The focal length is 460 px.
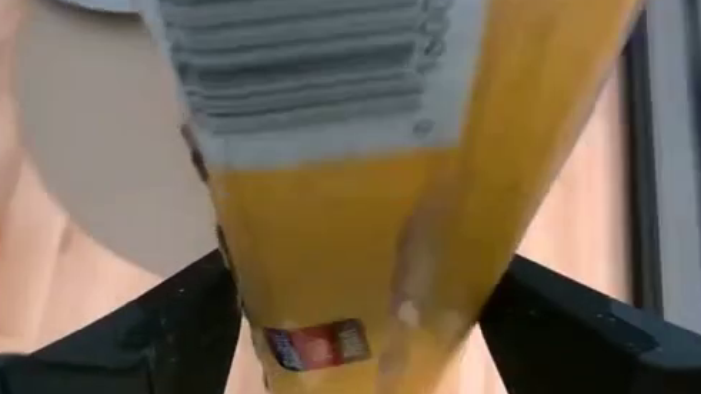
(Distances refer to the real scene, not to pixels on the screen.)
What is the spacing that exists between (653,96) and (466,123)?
1.792 ft

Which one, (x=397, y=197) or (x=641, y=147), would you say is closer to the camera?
(x=397, y=197)

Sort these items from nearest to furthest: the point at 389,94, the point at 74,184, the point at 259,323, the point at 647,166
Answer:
the point at 389,94
the point at 259,323
the point at 74,184
the point at 647,166

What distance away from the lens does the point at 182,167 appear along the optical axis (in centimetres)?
36.5

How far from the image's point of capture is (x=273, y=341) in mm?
82

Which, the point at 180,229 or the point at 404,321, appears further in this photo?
the point at 180,229

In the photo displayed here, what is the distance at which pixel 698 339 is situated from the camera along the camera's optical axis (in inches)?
2.68

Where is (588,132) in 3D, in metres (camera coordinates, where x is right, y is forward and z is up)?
(0.227, 0.458, 0.062)

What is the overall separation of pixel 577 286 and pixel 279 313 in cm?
5.2

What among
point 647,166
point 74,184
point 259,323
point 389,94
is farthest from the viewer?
point 647,166

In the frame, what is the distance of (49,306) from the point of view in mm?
325

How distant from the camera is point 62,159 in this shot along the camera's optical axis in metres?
0.34

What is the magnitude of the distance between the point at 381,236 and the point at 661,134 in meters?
0.54

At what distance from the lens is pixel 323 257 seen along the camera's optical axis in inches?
2.64

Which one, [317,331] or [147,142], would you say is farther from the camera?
[147,142]

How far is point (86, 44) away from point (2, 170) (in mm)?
119

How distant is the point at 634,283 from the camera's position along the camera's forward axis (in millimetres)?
437

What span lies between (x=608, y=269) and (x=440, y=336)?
1.333ft

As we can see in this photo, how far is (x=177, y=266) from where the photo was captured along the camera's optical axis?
35.1cm

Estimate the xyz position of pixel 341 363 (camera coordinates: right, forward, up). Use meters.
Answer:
(-0.002, 0.089, -0.031)

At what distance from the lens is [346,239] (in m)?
0.07

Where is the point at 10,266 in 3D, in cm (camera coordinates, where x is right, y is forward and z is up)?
(-24.8, 32.4, -5.1)
